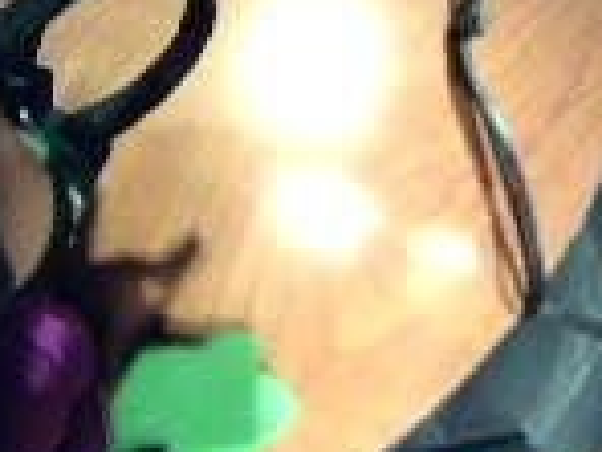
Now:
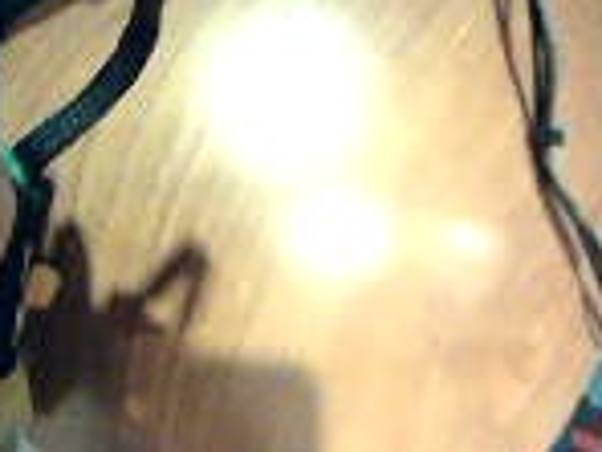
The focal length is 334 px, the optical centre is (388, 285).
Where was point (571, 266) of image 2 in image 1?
[485, 191]
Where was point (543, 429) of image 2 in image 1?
[413, 388]
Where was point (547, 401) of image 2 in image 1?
[422, 349]
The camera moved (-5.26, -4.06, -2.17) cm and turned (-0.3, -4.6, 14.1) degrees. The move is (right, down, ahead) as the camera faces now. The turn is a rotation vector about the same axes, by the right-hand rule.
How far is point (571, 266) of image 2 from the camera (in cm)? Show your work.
In image 1: (485, 191)
Lens distortion: too large to triangulate
Depth by eye ≈ 14.7 cm
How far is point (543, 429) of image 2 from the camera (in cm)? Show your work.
In image 1: (413, 388)
Lens distortion: too large to triangulate
Depth by eye ≈ 15.9 cm
